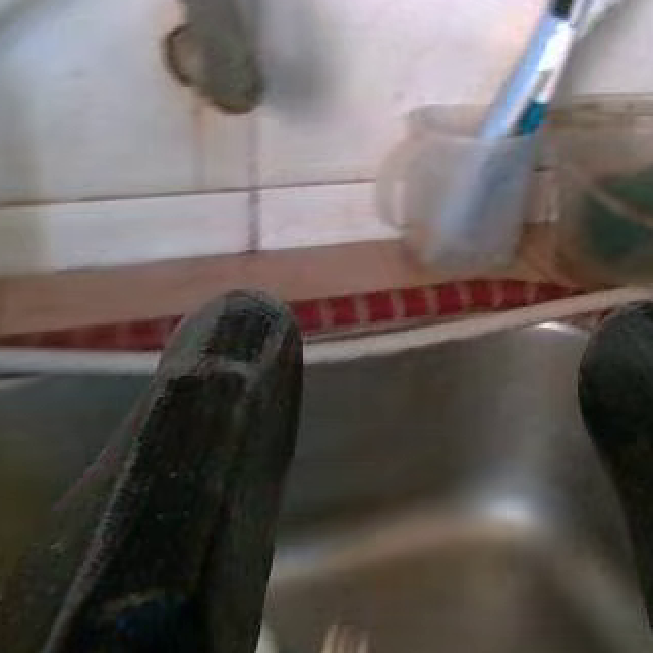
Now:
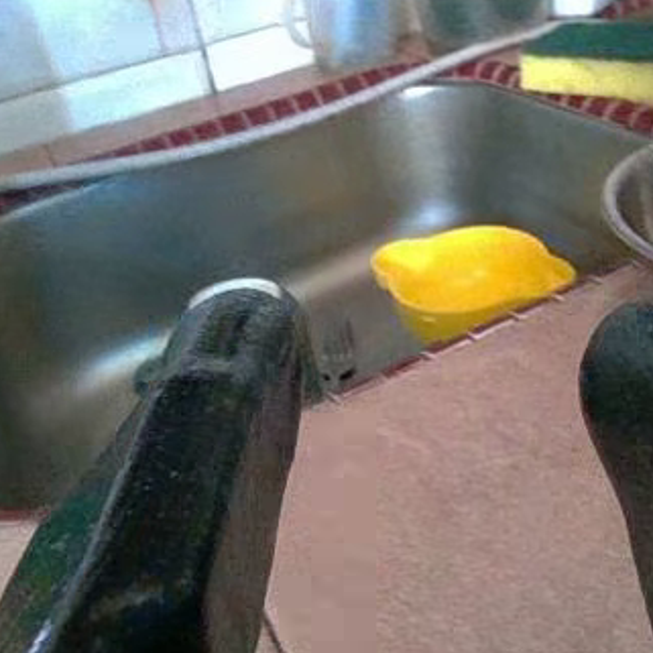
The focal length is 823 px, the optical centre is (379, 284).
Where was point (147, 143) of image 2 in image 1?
[136, 328]
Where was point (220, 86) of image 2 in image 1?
[265, 245]
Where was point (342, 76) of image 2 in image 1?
[436, 279]
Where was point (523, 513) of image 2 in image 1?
out of view
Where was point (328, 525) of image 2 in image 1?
out of view
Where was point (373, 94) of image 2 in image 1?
[475, 327]
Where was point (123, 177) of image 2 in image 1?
[83, 379]
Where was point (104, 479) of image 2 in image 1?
on the gripper
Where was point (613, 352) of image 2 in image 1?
on the gripper
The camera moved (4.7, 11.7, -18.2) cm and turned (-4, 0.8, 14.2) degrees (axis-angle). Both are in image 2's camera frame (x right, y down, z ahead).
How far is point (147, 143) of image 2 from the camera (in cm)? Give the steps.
Match in image 1: (136, 328)
Lens distortion: small
Corrected for the turn = (136, 328) rotated by (4, -0.8, -14.2) degrees = (136, 331)
Disparity in y = 331 − 143 = 188 px
Pixels from centre = 331 − 284 = 47 px
Depth = (focal length × move down − pixels from centre × move ahead) ÷ disparity = (823 × 11.7 − 47 × (-18.2)) ÷ 188 = (9629.1 − (-855.4)) ÷ 188 = 10484.5 ÷ 188 = 55.8 cm
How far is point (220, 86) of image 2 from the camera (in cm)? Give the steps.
Match in image 1: (265, 245)
Lens distortion: small
Corrected for the turn = (265, 245) rotated by (4, -0.8, -14.2) degrees = (240, 218)
Disparity in y = 218 − 86 = 132 px
Pixels from centre = 218 − 284 = -66 px
Depth = (focal length × move down − pixels from centre × move ahead) ÷ disparity = (823 × 11.7 − (-66) × (-18.2)) ÷ 132 = (9629.1 − 1201.2) ÷ 132 = 8427.9 ÷ 132 = 63.8 cm
